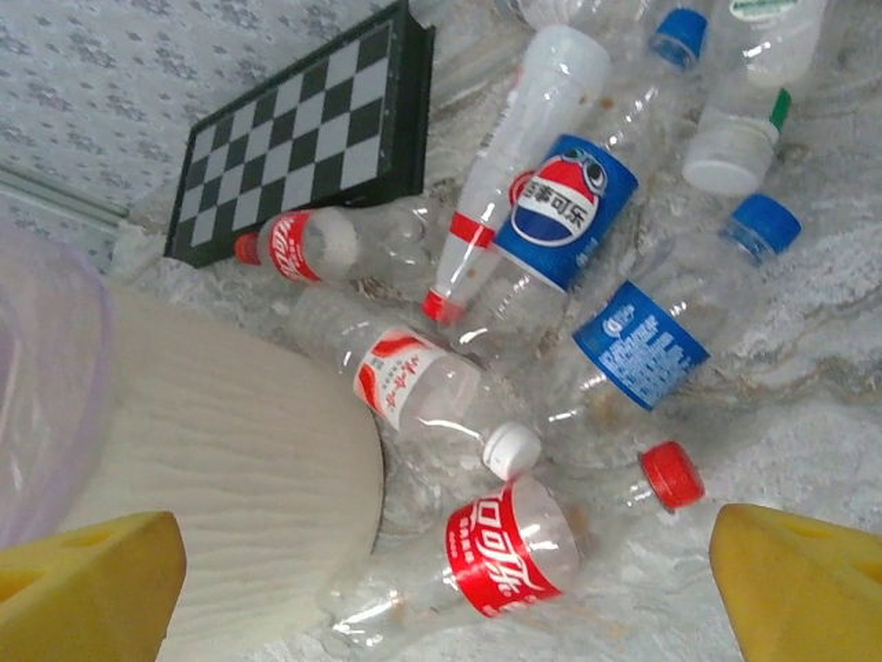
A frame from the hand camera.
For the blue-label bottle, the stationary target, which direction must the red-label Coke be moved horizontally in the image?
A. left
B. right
B

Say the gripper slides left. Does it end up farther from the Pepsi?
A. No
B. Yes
B

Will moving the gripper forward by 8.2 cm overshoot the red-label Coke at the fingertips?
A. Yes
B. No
B

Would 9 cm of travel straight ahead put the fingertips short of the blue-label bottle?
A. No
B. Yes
B

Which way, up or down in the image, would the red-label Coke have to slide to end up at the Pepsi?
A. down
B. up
B

